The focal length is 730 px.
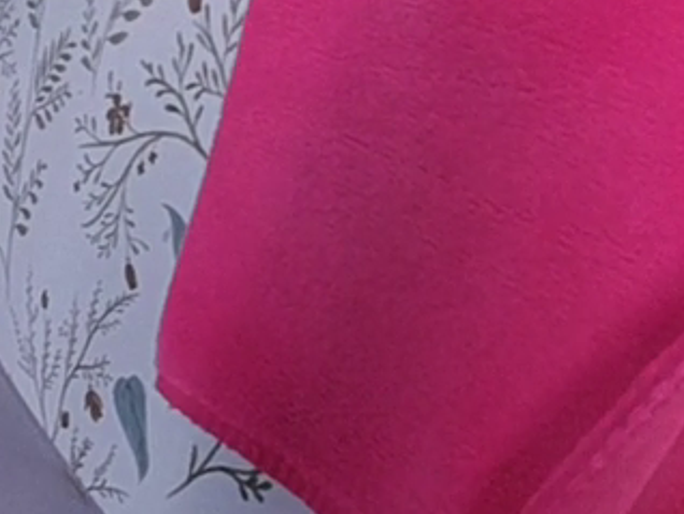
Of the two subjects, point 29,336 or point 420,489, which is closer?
point 420,489

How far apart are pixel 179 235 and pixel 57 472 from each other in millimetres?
208

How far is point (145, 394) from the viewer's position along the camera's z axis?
0.219 m

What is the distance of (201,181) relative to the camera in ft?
0.625

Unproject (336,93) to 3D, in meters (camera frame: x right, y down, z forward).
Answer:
(-0.002, -0.036, 0.158)

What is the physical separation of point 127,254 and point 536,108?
140 millimetres

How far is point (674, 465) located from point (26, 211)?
0.244 metres

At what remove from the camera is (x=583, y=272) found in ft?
0.407

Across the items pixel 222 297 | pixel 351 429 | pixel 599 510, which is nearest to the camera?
pixel 599 510

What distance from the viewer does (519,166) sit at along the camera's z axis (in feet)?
0.431

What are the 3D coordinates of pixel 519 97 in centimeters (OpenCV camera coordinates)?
(3.2, -3.0, 13.1)

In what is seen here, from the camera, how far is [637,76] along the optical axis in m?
0.116

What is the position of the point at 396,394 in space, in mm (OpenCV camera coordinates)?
(11, 29, 152)

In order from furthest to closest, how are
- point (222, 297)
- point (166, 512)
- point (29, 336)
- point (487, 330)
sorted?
1. point (29, 336)
2. point (166, 512)
3. point (222, 297)
4. point (487, 330)

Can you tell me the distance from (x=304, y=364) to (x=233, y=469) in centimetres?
4.7

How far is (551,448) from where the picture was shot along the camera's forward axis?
0.417ft

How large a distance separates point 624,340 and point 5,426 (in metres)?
0.340

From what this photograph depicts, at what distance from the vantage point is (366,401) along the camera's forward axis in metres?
0.156

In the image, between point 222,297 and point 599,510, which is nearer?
point 599,510

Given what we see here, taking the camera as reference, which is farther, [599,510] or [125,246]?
[125,246]

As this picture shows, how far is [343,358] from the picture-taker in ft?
0.525

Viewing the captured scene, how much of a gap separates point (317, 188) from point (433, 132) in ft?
0.104

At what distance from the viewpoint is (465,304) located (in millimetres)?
140
